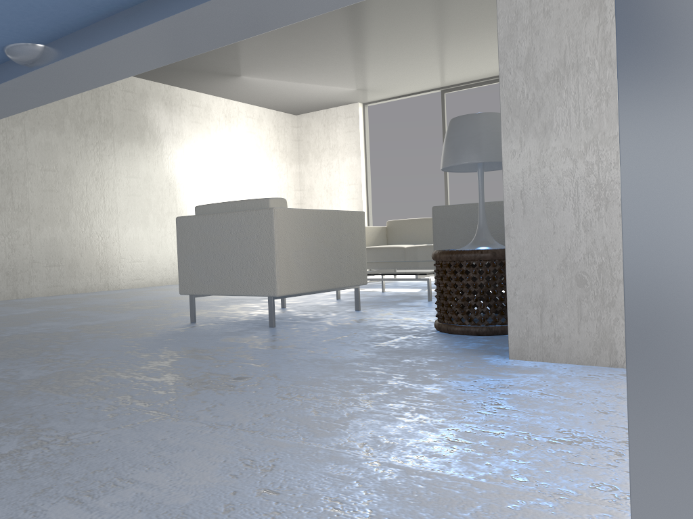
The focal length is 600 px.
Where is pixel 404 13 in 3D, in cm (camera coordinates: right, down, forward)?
(53, -225, 548)

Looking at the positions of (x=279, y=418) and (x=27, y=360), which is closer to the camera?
(x=279, y=418)

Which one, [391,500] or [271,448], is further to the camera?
[271,448]

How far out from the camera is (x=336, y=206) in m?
9.13

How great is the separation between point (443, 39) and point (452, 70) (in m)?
1.18

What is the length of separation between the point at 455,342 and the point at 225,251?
1373mm

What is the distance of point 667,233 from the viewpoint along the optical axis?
0.52m

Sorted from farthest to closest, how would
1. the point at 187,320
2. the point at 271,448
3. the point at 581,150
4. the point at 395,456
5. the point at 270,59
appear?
the point at 270,59 → the point at 187,320 → the point at 581,150 → the point at 271,448 → the point at 395,456

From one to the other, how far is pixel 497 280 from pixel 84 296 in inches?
188

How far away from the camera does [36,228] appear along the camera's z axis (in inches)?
241

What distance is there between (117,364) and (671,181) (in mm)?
2008

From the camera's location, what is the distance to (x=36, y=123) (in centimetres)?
614

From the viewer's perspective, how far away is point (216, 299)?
4.87 meters

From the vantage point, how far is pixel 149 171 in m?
7.24

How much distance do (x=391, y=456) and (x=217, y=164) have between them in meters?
7.46

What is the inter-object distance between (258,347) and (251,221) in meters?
0.84

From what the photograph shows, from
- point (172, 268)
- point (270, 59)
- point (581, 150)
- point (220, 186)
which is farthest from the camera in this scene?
point (220, 186)

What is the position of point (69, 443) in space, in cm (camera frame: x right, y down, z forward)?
(-58, 38, 125)

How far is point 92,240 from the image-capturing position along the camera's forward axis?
21.7 feet

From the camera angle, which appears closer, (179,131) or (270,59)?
(270,59)

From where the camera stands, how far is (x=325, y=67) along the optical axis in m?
7.03

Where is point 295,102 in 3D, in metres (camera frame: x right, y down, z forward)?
(-0.74, -2.27, 8.65)

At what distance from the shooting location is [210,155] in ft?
26.3
